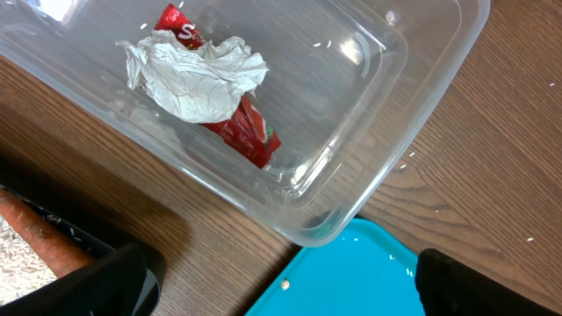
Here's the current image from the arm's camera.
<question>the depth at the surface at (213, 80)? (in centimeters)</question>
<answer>20.2 cm</answer>
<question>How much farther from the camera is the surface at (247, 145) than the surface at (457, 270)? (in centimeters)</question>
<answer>15.1 cm</answer>
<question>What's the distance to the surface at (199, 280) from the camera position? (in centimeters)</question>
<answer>26.7 cm</answer>
